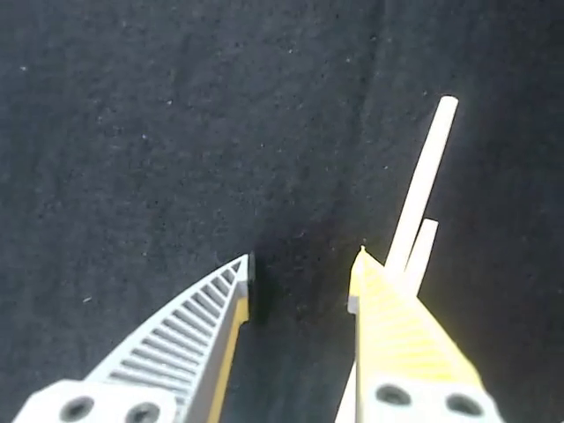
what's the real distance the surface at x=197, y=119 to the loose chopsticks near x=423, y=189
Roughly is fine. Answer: About 81 mm
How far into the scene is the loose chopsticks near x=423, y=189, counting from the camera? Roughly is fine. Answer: About 134 mm
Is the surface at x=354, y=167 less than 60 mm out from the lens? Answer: No
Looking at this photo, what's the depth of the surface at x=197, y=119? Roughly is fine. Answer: About 142 mm
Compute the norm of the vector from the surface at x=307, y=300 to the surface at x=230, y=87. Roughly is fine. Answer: About 79 mm
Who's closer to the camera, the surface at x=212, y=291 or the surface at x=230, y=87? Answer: The surface at x=212, y=291
